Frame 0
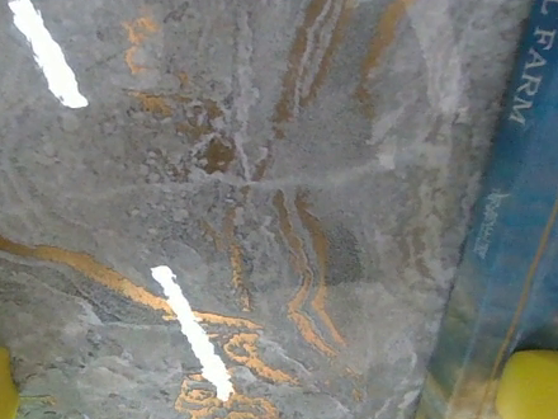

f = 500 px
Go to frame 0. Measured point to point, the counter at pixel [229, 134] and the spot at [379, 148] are 23 mm apart.
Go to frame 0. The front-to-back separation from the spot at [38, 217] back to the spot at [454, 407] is 21 mm.
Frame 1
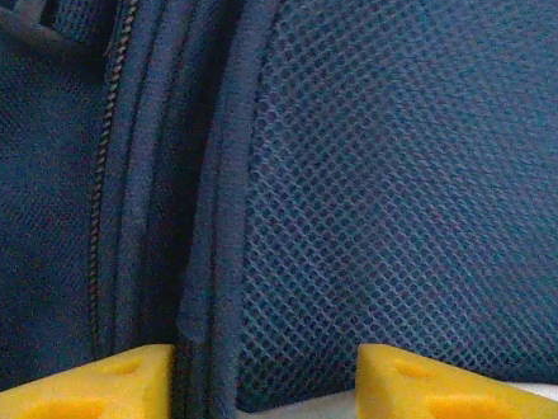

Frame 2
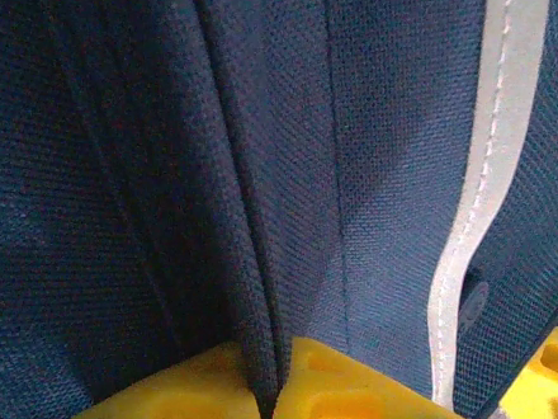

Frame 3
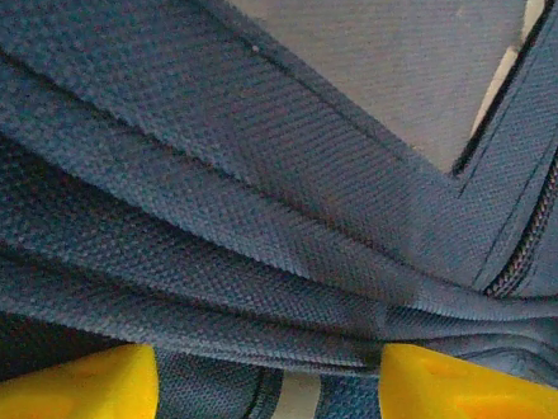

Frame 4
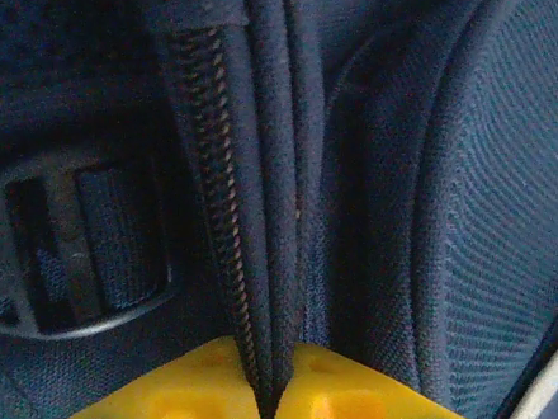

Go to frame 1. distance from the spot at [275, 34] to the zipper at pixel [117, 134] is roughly 35 mm
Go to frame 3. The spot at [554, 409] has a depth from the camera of 69 mm.
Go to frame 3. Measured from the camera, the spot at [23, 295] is 66 mm away.
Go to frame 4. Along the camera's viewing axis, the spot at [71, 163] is 82 mm out.
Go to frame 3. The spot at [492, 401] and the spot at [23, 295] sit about 67 mm from each other.
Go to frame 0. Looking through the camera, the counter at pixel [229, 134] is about 73 mm away.
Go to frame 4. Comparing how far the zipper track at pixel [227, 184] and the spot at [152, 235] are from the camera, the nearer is the zipper track at pixel [227, 184].
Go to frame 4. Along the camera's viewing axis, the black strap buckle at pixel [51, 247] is 87 mm out.
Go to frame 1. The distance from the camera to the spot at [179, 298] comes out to 100 mm.
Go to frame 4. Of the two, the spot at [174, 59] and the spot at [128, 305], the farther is the spot at [128, 305].
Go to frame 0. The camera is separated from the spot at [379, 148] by 76 mm.
